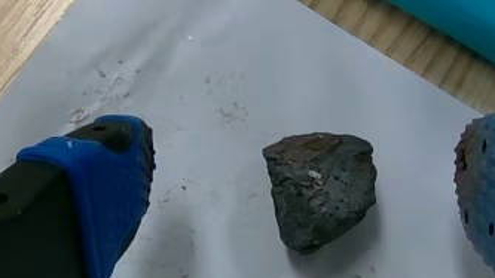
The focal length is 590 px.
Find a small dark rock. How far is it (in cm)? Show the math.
Pixel: (321, 189)
Edge pixels: (272, 200), (375, 179)
Size in the image = √((375 - 272)² + (200 - 179)²) = 105 px
Physical size ≈ 2.2 cm
Depth = focal length × physical size / size in the image = 590 × 2.2 / 105 = 12.4 cm
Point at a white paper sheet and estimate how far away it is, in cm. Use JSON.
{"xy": [220, 86], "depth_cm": 14.2}
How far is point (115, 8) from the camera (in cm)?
14.1
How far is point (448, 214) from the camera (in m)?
0.135
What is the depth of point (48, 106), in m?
0.137
